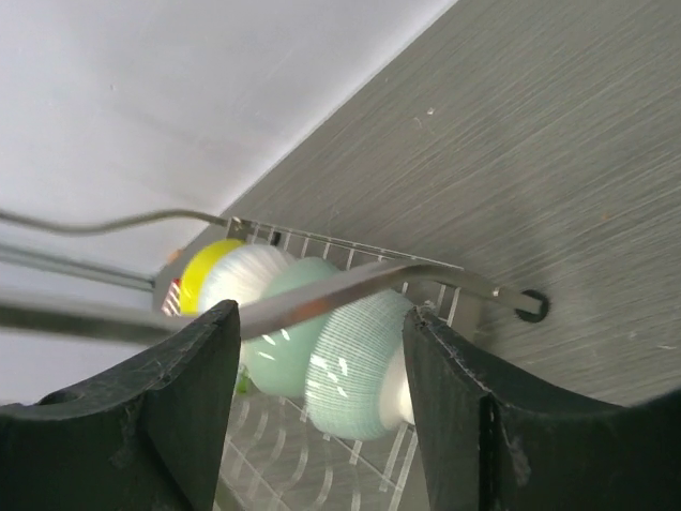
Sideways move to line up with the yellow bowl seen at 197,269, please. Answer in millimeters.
126 millimetres to the left.
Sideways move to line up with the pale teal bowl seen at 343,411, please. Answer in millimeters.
12 millimetres to the right.
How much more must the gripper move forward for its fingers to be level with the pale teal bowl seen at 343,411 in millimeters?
36 millimetres.
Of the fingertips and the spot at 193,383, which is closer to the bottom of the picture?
The spot at 193,383.
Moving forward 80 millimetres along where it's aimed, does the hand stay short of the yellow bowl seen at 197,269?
Yep.
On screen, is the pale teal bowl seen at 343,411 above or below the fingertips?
Below.
